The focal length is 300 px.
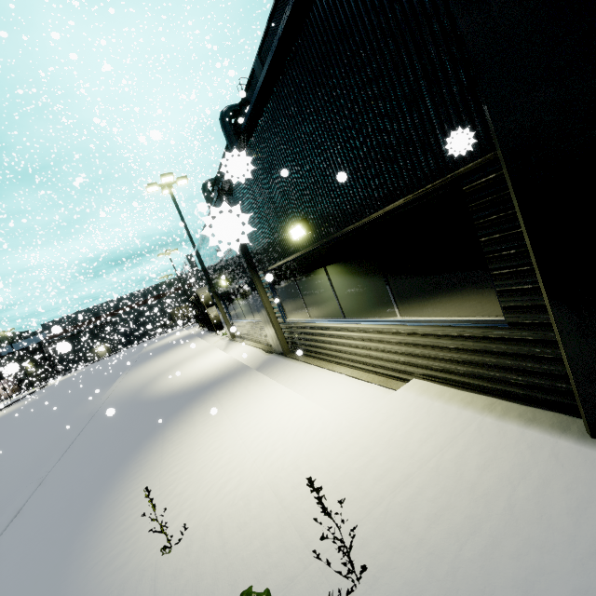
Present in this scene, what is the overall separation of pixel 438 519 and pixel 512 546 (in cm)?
48

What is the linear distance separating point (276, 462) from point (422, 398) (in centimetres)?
204

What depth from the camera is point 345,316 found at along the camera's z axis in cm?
565

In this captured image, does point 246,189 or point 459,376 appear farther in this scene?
point 246,189

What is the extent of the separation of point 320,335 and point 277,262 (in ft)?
6.74

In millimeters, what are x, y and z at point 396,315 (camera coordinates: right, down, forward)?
(1451, 255, 4402)

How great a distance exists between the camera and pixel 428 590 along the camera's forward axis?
185 cm

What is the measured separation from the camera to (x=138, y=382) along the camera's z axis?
13.9 meters

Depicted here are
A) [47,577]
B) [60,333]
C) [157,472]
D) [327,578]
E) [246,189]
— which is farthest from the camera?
[60,333]

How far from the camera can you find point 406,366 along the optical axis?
14.6 ft

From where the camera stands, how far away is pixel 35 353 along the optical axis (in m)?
59.8

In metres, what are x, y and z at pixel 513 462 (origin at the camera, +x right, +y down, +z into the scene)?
(1.79, 1.36, 2.47)

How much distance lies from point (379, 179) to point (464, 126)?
1.10 metres

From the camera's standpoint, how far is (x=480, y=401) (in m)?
3.36

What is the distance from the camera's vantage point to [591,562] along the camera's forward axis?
5.51ft

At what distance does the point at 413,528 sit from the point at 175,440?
15.6 feet

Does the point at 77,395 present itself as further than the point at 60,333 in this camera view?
No

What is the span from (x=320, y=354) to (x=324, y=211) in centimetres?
358

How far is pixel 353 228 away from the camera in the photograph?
433cm

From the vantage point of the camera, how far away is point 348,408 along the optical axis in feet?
15.1

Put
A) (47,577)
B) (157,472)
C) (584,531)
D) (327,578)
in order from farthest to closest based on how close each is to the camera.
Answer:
(157,472)
(47,577)
(327,578)
(584,531)

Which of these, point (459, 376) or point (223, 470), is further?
point (223, 470)

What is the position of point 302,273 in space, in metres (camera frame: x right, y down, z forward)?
(0.09, -0.54, 6.54)
